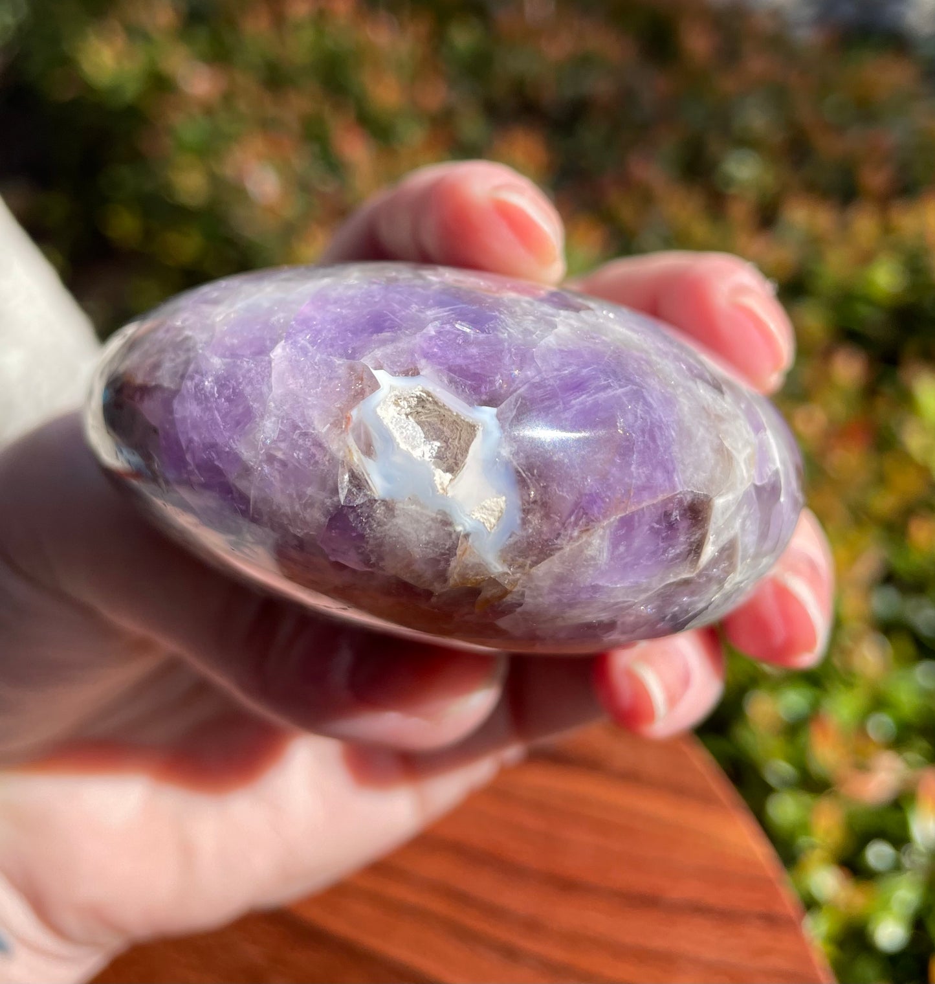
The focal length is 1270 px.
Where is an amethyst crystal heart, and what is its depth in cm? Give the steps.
Location: (451, 454)
Endpoints: (98, 391), (795, 518)
Size in the image = √((795 - 98)² + (518 - 391)²) = 708 px
Actual size ≈ 7.8 cm
Distance from the camera = focal length × actual size / size in the image = 1270 × 7.8 / 708 = 14.0 cm
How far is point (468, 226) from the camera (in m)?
0.19
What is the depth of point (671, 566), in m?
0.14
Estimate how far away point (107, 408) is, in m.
0.15
